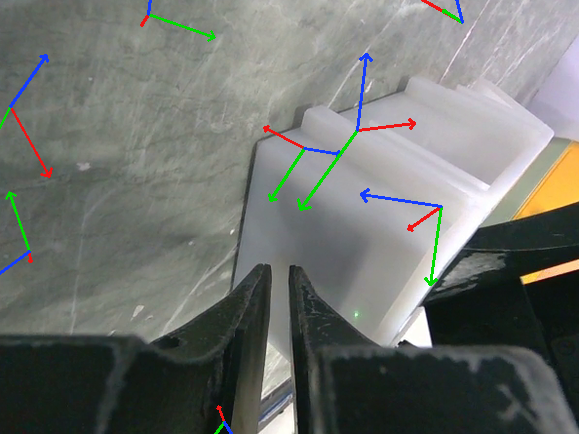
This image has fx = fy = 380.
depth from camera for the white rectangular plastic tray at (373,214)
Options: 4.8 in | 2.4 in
4.8 in
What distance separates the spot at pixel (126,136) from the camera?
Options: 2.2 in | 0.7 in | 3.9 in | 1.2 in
3.9 in
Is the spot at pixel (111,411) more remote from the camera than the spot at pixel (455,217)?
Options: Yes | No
No
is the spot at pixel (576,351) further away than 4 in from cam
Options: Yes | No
Yes
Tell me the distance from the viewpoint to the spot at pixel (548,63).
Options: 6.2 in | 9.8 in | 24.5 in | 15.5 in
24.5 in
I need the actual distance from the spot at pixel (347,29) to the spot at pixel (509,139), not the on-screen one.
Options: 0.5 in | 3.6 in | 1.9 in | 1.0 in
3.6 in
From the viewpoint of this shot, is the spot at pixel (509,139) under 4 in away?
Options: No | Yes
No
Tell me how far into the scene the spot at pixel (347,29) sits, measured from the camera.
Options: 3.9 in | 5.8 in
5.8 in
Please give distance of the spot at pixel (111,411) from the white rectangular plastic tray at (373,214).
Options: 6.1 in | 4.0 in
4.0 in
